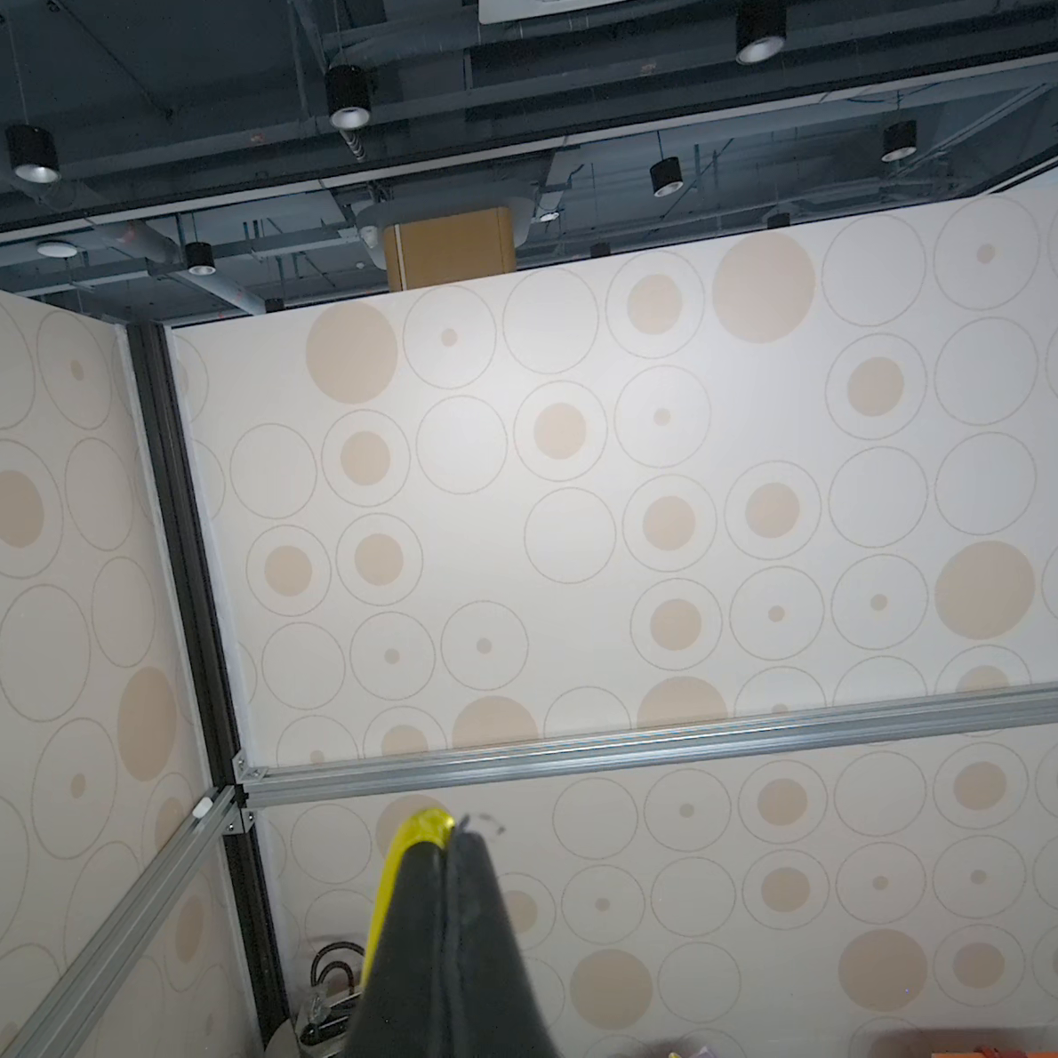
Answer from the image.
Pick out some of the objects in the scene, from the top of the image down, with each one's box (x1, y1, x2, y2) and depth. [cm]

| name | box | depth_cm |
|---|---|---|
| black ceiling spotlight | [325, 65, 371, 132] | 235.2 |
| black ceiling spotlight | [5, 124, 60, 184] | 240.5 |
| silver metal rail | [2, 787, 242, 1058] | 42.6 |

